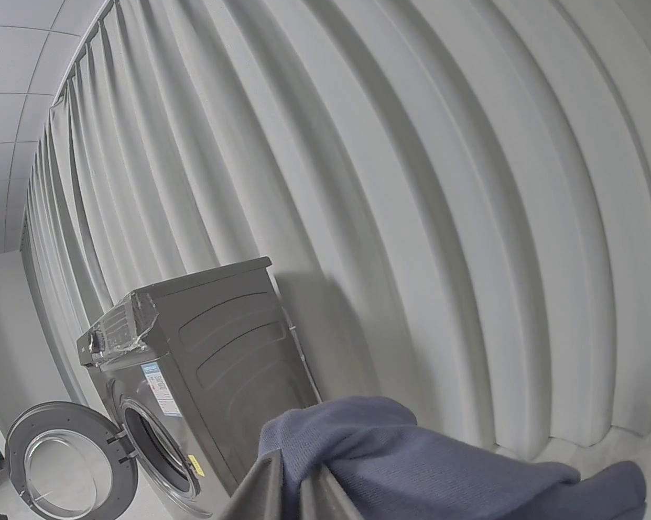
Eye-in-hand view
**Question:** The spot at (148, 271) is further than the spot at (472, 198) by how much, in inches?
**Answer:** Approx. 21.3 inches

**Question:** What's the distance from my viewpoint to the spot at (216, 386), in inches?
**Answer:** Approx. 17.9 inches

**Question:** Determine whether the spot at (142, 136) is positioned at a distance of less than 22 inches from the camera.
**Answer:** Nope

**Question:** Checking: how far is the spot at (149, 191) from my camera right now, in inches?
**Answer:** Approx. 44.2 inches

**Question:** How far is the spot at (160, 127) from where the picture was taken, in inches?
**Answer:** Approx. 41.5 inches

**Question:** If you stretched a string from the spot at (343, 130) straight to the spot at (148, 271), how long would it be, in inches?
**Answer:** Approx. 42.8 inches

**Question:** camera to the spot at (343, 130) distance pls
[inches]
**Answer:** Approx. 30.9 inches

